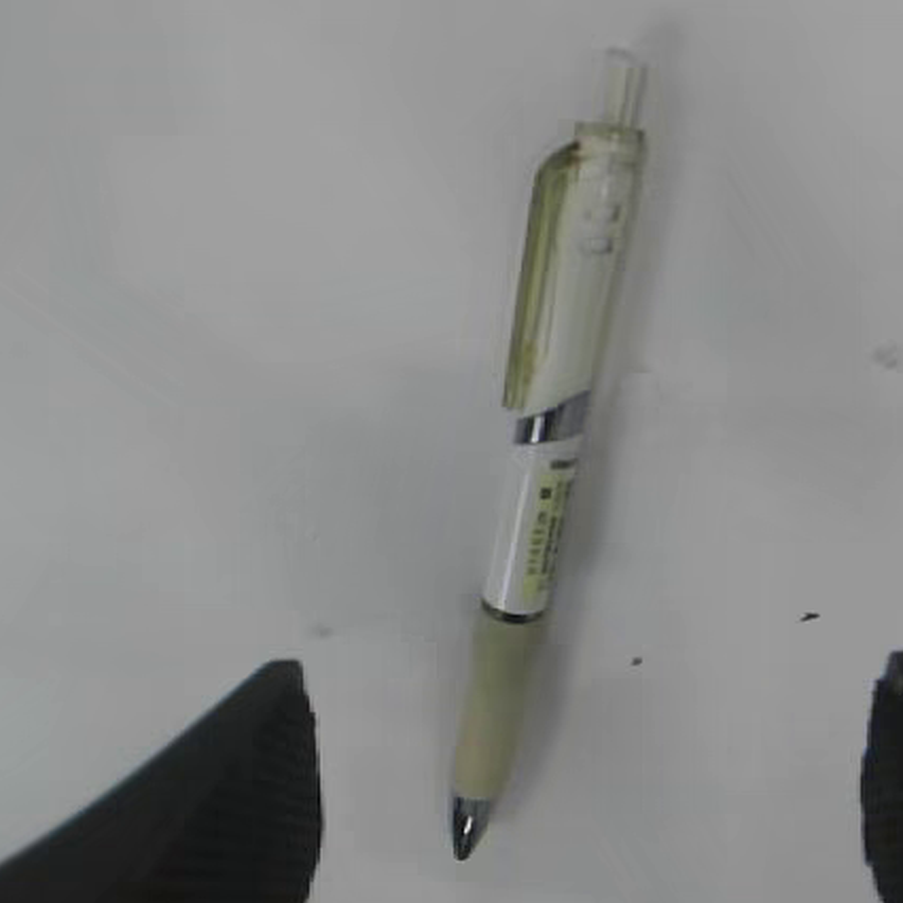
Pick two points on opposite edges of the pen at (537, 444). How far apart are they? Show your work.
Actual size ≈ 15.0 cm
Endpoints: (461, 859), (610, 52)
Apparent size = √((610 − 461)² + (859 − 52)²) = 821 px
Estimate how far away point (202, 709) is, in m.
0.20
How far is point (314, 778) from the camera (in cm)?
11.7
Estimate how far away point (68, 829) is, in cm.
8.3
